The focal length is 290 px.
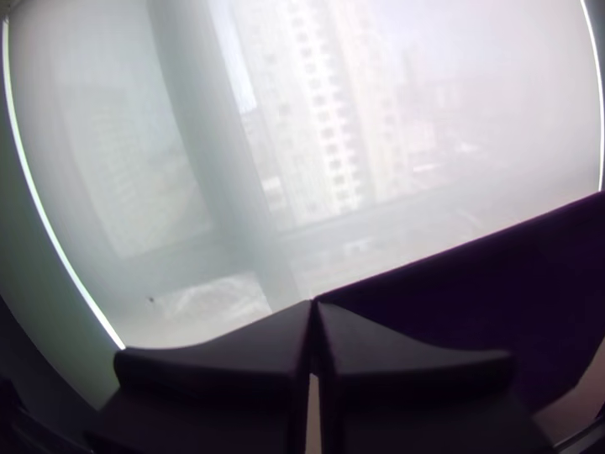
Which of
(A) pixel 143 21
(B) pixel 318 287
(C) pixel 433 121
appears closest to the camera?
(A) pixel 143 21

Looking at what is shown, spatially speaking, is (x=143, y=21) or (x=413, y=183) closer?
(x=143, y=21)

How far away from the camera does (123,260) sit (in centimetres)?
65.3

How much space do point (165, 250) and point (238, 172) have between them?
0.883ft

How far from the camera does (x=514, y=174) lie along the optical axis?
71.1cm

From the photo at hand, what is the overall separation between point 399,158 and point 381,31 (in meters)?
0.30

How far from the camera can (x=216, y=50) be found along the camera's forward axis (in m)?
0.48

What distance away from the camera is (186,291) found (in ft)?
2.34

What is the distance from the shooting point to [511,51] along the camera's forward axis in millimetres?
525

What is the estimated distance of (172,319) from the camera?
29.54 inches

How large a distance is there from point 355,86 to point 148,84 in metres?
0.44

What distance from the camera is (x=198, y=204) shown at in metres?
0.62

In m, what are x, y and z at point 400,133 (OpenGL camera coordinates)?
(0.223, 0.216, -0.614)

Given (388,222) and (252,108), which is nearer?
(252,108)

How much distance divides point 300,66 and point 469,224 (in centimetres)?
63.7

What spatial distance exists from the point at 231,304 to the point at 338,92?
0.59 m

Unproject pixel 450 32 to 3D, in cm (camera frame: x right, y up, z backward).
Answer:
(34.8, 46.8, -50.9)

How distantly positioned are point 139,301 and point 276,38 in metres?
0.75

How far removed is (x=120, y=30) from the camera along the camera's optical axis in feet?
1.39

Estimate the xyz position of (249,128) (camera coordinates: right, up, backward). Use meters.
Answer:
(-0.110, 0.203, -0.566)

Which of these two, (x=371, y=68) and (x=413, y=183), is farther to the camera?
(x=413, y=183)

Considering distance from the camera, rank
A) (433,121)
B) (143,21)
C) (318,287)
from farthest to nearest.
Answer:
(318,287) > (433,121) > (143,21)

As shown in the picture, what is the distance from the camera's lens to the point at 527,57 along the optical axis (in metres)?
0.53
